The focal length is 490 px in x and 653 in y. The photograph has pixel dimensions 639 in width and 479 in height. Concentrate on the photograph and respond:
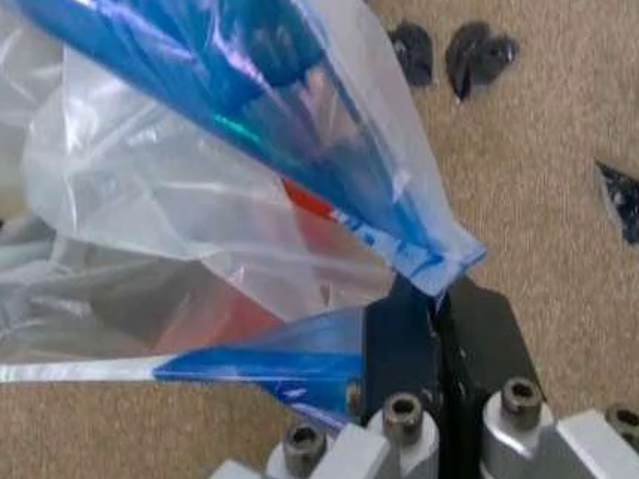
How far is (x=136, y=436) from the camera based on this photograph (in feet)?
1.329

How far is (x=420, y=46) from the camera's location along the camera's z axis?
16.60 inches

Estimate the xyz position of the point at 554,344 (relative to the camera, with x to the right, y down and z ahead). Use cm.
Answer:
(17.7, 5.9, 34.2)

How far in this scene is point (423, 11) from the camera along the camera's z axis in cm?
43.0

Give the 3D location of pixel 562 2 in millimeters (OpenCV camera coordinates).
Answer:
(210, -154, 402)

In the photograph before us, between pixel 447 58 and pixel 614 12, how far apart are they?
143mm

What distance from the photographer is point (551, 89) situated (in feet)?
1.267

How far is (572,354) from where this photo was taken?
33.8 centimetres

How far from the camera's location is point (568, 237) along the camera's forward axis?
1.171ft

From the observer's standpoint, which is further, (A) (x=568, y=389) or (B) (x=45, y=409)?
(B) (x=45, y=409)

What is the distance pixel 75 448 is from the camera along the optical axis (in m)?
0.416

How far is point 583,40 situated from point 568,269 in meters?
0.151

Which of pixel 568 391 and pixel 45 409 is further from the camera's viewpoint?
pixel 45 409

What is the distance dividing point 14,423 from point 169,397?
0.470 feet

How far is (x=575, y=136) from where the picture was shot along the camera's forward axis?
14.67 inches

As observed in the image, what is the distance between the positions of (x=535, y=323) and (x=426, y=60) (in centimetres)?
19.2

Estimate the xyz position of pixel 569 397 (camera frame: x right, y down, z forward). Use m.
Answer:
(0.185, 0.088, 0.333)

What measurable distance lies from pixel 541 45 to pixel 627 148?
0.096m

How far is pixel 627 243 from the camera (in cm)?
34.5

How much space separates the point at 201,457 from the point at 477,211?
0.265 metres
